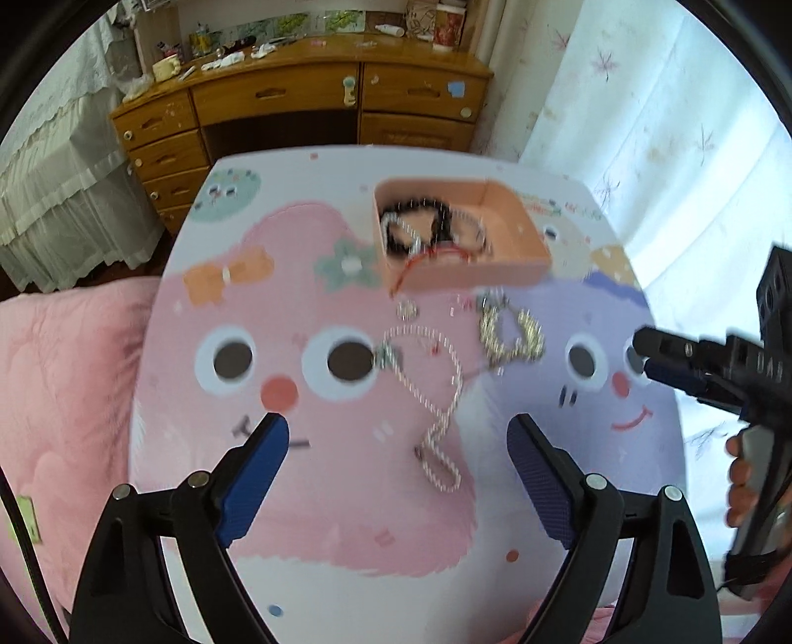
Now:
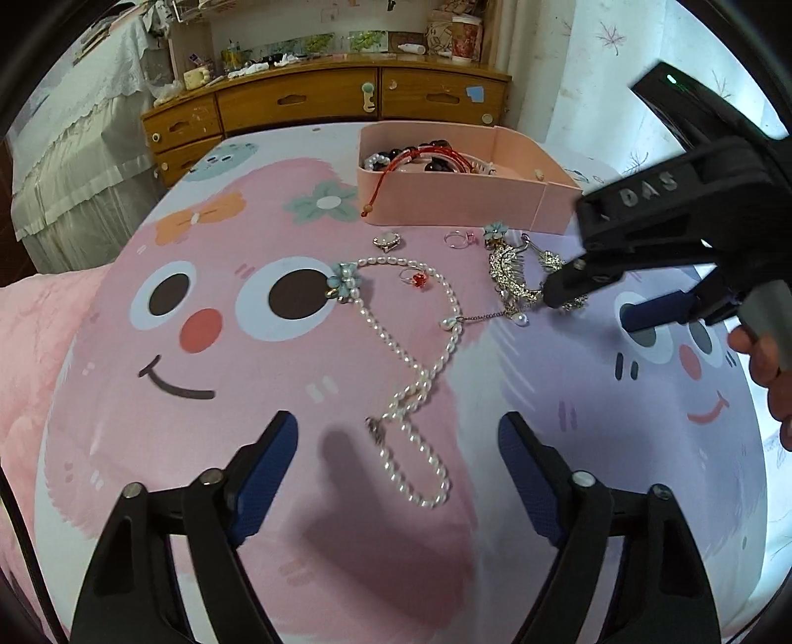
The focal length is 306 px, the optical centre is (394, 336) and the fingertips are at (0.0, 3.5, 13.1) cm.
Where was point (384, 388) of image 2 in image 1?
[420, 427]
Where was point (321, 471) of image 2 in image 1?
[391, 482]
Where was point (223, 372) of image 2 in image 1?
[309, 426]
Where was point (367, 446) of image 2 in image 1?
[415, 465]
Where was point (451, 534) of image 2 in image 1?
[463, 507]
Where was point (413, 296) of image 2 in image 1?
[429, 358]
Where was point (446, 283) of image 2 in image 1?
[451, 347]
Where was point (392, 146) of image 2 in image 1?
[396, 198]
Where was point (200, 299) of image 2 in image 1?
[267, 365]
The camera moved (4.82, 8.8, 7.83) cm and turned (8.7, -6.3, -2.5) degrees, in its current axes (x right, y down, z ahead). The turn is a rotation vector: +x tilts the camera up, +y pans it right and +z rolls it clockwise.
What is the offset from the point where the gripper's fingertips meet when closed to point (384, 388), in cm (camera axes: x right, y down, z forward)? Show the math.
In image 1: (420, 427)
Lens distortion: small
With the camera's turn undone = (420, 427) rotated by (-8.7, 6.3, 2.5) degrees = (452, 484)
Parallax in y = 484 - 388 = 96 px
Pixels from centre = 484 - 336 = 148 px
Depth = (focal length * move down - pixels from centre * move ahead) / parallax = (306 * 8.8 - 148 * 7.83) / 96 = (2692.8 - 1158.84) / 96 = 1533.96 / 96 = 16.0 cm
Right of the camera = (x - centre x) * depth / focal length = (384 - 394) * 16.0 / 306 = -0.5 cm
Down from the camera = (y - centre y) * depth / focal length = (388 - 336) * 16.0 / 306 = 2.7 cm
From the fingertips = (right, down, depth) - fingertips = (-0.5, 2.7, 16.0) - (0.0, 3.5, 13.1) = (-0.5, -0.8, 2.9) cm
Between the fingers? no
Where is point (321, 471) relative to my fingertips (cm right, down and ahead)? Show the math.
In image 1: (391, 482)
Lens distortion: small
With the camera's turn undone = (391, 482) rotated by (-8.7, 6.3, 2.5) degrees = (418, 545)
Parallax in x = 418 - 321 = 97 px
Pixels from centre = 418 - 394 = 24 px
Depth = (focal length * move right - pixels from centre * move ahead) / parallax = (306 * 4.82 - 24 * 7.83) / 97 = (1474.92 - 187.92) / 97 = 1287 / 97 = 13.3 cm
Right of the camera ≈ -3.5 cm
Down from the camera ≈ 6.4 cm
From the fingertips = (right, down, depth) - fingertips = (-3.5, 6.4, 13.3) - (0.0, 3.5, 13.1) = (-3.5, 2.9, 0.2) cm
Between the fingers? no
